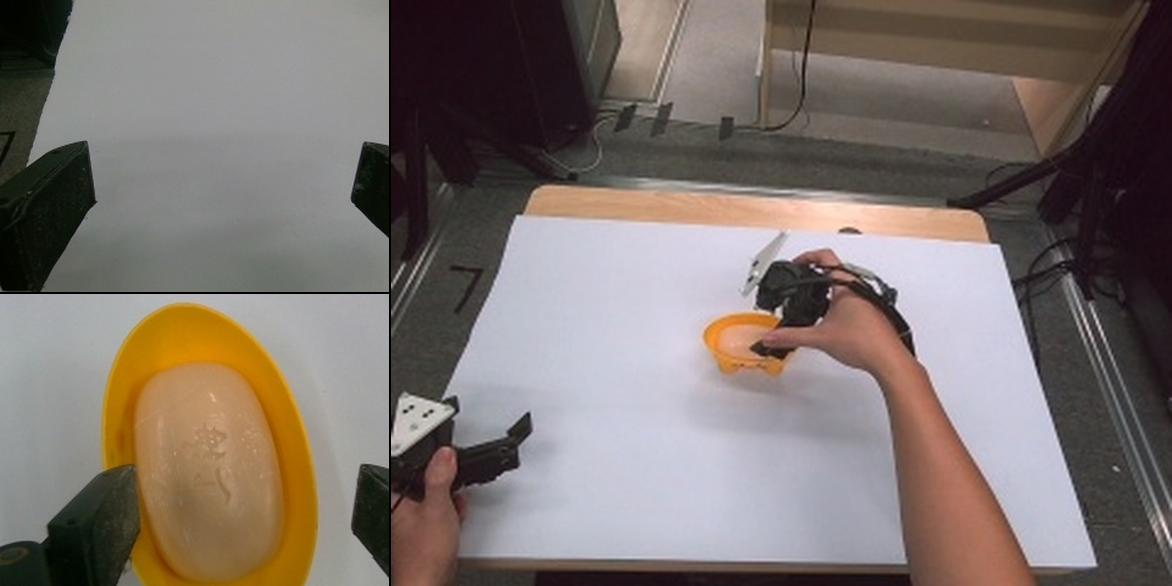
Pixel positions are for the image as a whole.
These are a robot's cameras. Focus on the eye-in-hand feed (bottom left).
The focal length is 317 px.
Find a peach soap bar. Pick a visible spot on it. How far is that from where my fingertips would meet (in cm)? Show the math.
Where the fingertips would meet: pixel (246, 486), depth ≈ 11.2 cm
Peach soap bar: pixel (212, 483), depth ≈ 11.8 cm
Ahead = object depth − fingertip depth = 11.8 − 11.2 = 0.6 cm
Right of the fingertips ≈ -1.2 cm
Down from the fingertips ≈ -0.1 cm
Total distance = √(ahead² + right² + down²) = √(0.6² + (-1.2)² + (-0.1)²) = 1.3 cm
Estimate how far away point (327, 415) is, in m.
0.181
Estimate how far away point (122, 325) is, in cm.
17.9
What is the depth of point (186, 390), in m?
0.124
